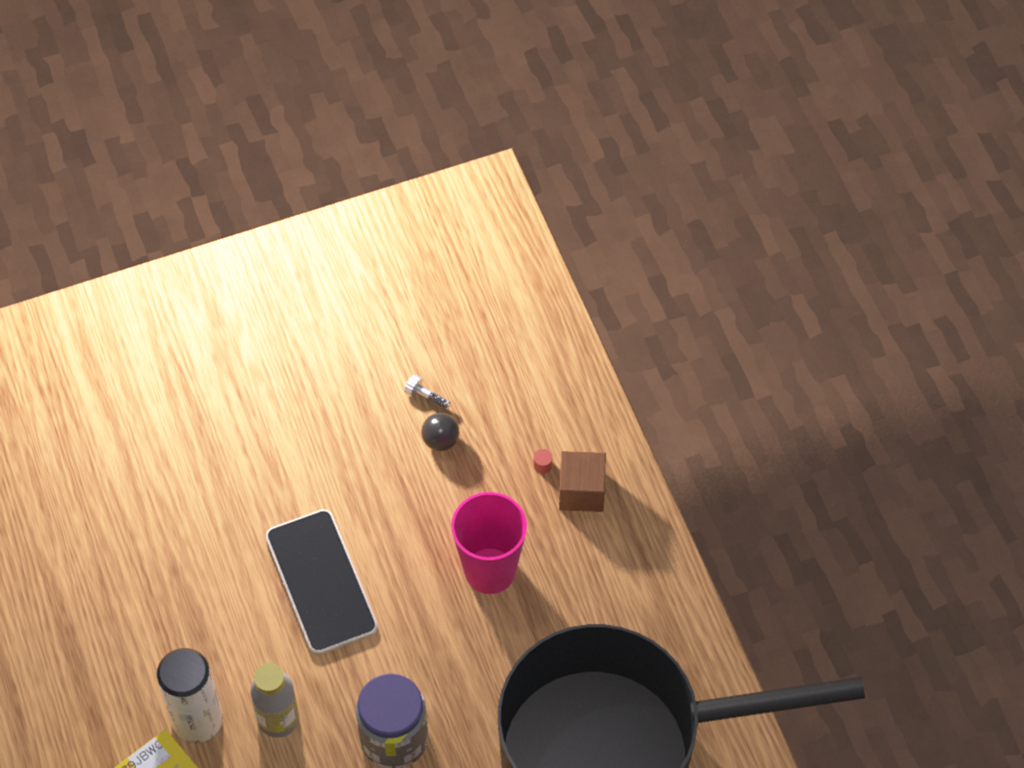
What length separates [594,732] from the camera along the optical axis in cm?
253.5

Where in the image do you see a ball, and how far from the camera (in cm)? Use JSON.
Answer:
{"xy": [440, 432], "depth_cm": 267.0}

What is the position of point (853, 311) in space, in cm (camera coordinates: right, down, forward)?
(51.6, -10.9, 367.6)

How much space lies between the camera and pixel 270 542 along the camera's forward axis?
2.639 meters

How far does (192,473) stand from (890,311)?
136.7cm

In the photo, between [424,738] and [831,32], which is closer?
[424,738]

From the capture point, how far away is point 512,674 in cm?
245.2

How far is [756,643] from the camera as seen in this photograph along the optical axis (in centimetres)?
340.8

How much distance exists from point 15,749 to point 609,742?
0.618m

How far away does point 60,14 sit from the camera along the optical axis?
3957 mm

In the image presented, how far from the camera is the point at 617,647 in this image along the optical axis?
251.0 centimetres

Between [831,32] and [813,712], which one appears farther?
[831,32]

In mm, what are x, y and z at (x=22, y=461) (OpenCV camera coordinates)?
(-542, 86, 2698)

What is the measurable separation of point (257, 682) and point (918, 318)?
1.551 meters

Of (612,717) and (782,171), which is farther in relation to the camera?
(782,171)

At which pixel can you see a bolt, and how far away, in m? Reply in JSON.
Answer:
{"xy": [418, 388], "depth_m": 2.724}

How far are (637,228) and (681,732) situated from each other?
4.458 feet

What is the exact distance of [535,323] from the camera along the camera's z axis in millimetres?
2785

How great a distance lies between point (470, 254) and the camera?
283.1 cm
